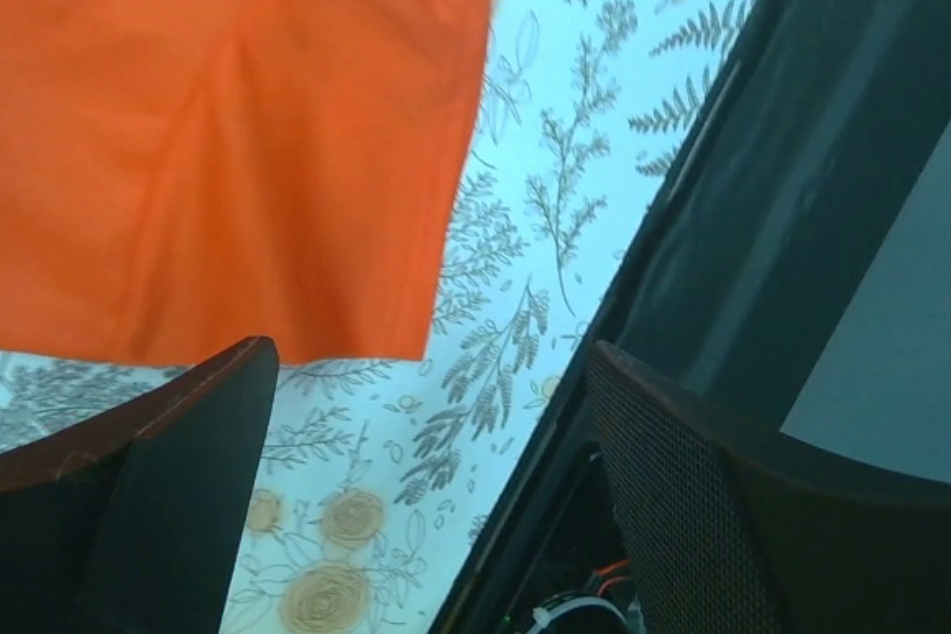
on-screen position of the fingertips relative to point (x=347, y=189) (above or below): Below
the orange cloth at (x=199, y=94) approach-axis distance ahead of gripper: 4in
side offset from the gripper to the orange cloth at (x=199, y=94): Left by 3in
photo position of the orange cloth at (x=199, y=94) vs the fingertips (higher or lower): Higher
